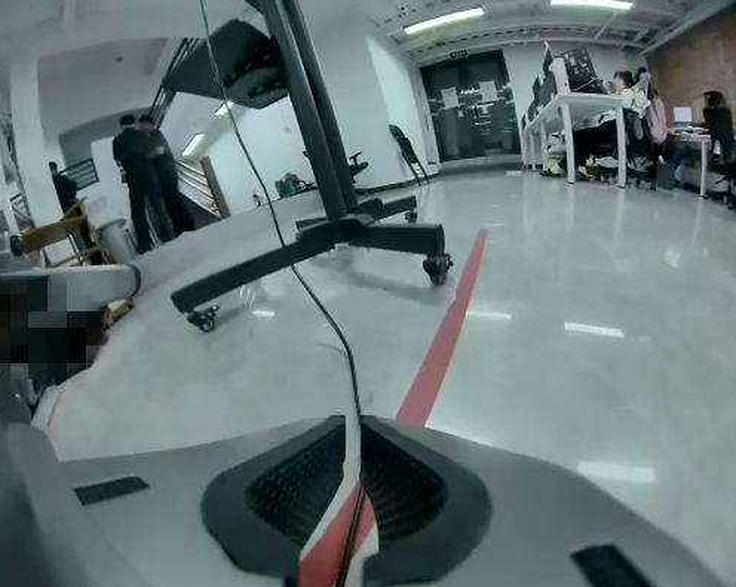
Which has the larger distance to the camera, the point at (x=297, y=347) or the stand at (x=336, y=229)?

My answer is the stand at (x=336, y=229).

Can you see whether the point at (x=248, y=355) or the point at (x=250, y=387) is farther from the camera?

The point at (x=248, y=355), I'd say.

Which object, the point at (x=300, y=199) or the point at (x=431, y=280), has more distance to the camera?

The point at (x=300, y=199) is deeper.

